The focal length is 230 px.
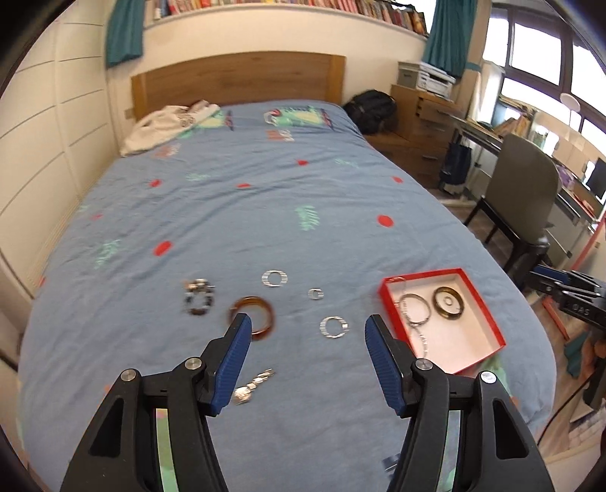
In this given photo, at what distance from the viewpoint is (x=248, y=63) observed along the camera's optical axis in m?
1.134

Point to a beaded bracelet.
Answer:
[199, 302]

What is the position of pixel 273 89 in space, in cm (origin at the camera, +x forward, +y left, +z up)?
(131.7, 24.1, 119.0)

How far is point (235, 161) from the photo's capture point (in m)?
0.779

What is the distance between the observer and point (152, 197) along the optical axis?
59.5 cm

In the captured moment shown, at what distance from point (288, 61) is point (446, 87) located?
49.83 inches

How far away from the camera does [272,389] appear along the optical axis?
0.952ft

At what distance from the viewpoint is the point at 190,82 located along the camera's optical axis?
1.111m

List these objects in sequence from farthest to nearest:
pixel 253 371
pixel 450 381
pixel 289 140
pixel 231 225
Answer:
pixel 289 140
pixel 231 225
pixel 253 371
pixel 450 381

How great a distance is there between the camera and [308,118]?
1.154 m

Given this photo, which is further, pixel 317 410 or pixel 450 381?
pixel 317 410

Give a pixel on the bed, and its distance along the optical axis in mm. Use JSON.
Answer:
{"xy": [264, 211], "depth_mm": 567}

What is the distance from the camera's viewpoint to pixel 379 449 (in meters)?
0.229

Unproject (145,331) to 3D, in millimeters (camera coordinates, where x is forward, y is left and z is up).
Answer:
(317, 280, -127)

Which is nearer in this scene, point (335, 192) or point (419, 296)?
point (419, 296)

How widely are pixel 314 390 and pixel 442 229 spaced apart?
550 mm

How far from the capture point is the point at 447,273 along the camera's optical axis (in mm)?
430

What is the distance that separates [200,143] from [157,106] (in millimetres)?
810

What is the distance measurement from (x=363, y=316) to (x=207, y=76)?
171.8 cm

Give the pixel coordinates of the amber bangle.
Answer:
(264,325)
